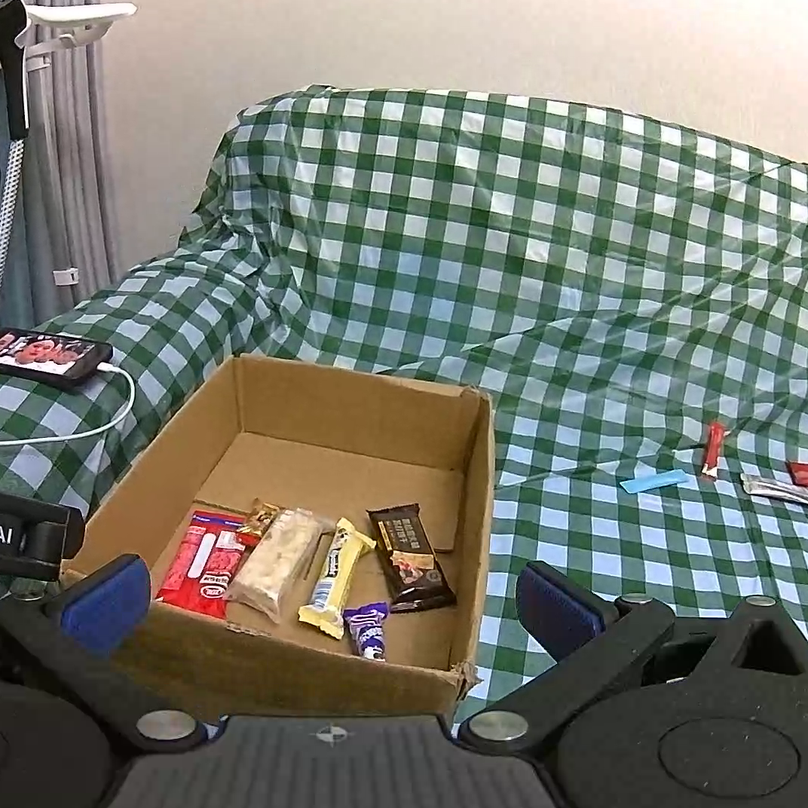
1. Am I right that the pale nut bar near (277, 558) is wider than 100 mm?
Nope
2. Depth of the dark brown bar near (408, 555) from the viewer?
About 46.9 cm.
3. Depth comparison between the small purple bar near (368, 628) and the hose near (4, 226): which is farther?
The hose is deeper.
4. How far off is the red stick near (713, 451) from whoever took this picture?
About 62.8 cm from the camera.
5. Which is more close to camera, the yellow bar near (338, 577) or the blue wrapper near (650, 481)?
That would be the yellow bar.
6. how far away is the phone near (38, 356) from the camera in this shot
Somewhere near 49.7 cm.
